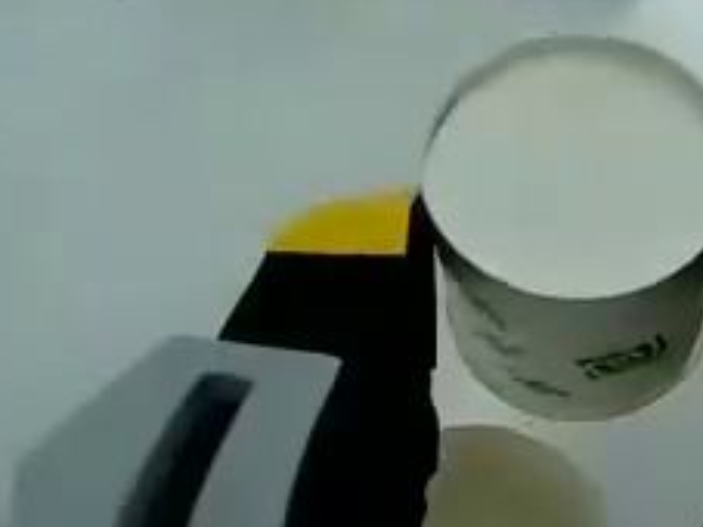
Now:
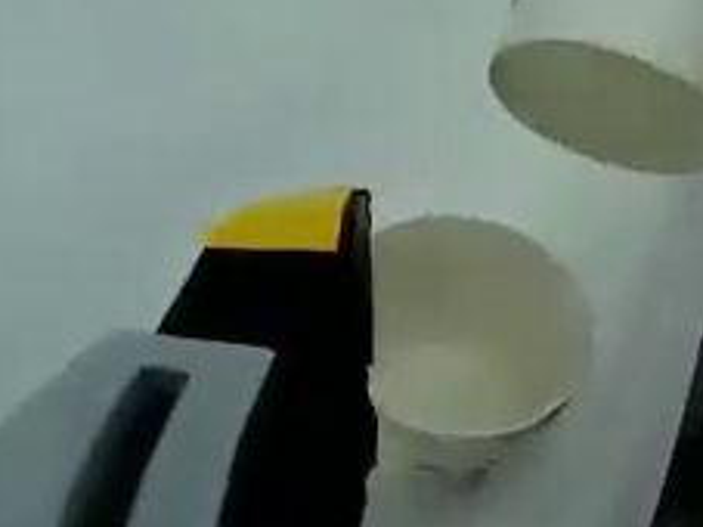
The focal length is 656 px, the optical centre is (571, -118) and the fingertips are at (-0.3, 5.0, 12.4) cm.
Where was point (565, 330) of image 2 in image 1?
[577, 524]
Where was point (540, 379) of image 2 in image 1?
out of view
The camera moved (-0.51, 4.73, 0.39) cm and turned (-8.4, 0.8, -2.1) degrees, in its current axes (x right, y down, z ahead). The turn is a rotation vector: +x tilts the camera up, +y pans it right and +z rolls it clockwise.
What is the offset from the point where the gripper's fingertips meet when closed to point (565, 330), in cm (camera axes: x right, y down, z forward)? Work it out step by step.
In image 1: (577, 524)
Lens distortion: too large to triangulate
Estimated depth: about 15.2 cm
Right of the camera: about -0.2 cm
Down from the camera: about 12.5 cm
From the fingertips = (right, down, depth) - fingertips = (-0.2, 12.5, 15.2) - (-0.3, 5.0, 12.4) = (0.1, 7.5, 2.8) cm
Between the fingers? no
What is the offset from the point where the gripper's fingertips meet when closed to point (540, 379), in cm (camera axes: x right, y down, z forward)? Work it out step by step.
In image 1: out of view, so can't triangulate
Estimated depth: about 13.8 cm
Right of the camera: about -0.8 cm
Down from the camera: about 13.3 cm
From the fingertips = (right, down, depth) - fingertips = (-0.8, 13.3, 13.8) - (-0.3, 5.0, 12.4) = (-0.5, 8.3, 1.4) cm
Between the fingers? no
